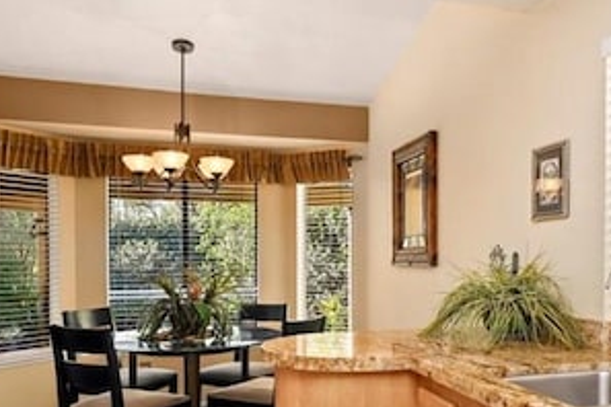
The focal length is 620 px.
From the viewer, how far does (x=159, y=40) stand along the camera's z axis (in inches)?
163

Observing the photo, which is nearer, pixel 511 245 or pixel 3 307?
pixel 511 245

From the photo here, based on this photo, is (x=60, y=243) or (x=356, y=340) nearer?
(x=356, y=340)

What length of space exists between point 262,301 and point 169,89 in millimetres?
1931

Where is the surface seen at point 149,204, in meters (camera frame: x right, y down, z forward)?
(-1.27, 0.02, 5.46)

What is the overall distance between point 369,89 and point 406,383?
10.2 feet

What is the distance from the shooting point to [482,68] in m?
3.10

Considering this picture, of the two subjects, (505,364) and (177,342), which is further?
(177,342)

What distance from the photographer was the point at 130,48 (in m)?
4.26

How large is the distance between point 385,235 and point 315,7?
1.65 m

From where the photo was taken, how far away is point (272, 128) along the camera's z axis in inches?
191

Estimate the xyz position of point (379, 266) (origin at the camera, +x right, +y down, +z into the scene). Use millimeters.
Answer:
(575, 477, 4618)

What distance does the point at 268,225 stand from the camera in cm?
554

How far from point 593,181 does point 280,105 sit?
3074 millimetres

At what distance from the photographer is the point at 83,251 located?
529 cm

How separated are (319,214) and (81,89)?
6.74 feet

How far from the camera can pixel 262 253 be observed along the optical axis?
5501 mm

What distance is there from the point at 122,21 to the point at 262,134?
129 cm

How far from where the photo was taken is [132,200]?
5428mm

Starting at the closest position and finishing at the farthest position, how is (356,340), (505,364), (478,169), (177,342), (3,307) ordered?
(505,364) → (356,340) → (478,169) → (177,342) → (3,307)

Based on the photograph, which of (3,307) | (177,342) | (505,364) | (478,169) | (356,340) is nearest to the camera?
(505,364)

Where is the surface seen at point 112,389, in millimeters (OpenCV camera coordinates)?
(-982, 976, 3350)

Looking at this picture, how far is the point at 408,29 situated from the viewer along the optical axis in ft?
13.5
